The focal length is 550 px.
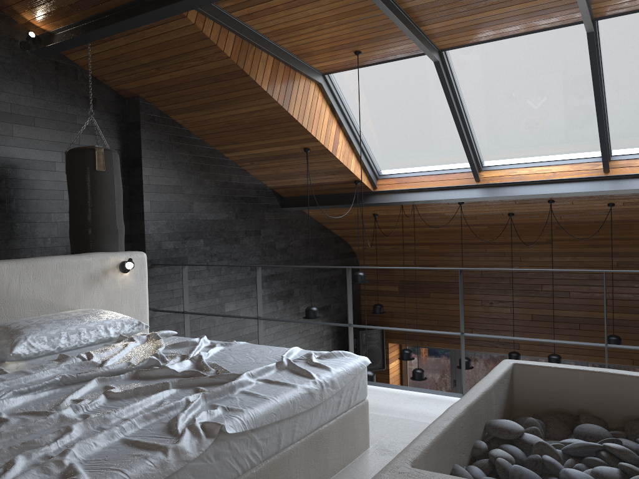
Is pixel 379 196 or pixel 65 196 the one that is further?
pixel 379 196

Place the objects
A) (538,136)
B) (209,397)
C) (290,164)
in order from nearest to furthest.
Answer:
(209,397)
(538,136)
(290,164)

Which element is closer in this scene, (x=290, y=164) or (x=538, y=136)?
(x=538, y=136)

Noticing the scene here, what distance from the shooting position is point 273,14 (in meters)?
4.63

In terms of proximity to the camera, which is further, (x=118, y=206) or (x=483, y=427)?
(x=118, y=206)

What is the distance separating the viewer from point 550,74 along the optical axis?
518cm

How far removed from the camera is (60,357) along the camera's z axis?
2732 millimetres

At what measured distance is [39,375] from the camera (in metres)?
2.37

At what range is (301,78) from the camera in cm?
564

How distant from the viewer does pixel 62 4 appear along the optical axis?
4393 millimetres

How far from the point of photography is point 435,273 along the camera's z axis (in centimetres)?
887

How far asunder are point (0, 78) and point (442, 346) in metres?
6.98

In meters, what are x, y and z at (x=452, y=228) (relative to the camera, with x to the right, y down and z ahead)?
(1.87, -0.14, 7.79)

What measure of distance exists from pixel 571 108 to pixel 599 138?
450 mm

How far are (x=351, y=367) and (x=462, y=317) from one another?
1.80m

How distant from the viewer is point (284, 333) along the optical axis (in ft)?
25.2

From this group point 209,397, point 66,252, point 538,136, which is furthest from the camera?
point 538,136

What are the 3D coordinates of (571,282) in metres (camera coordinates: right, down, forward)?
(3.57, 0.63, 7.82)

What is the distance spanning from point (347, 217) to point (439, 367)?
3271 millimetres

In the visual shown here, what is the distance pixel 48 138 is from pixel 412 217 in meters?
4.60

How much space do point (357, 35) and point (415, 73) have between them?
0.93 meters

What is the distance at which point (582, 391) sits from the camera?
243 cm

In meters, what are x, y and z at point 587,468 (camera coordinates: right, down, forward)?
(0.93, 0.80, 1.92)
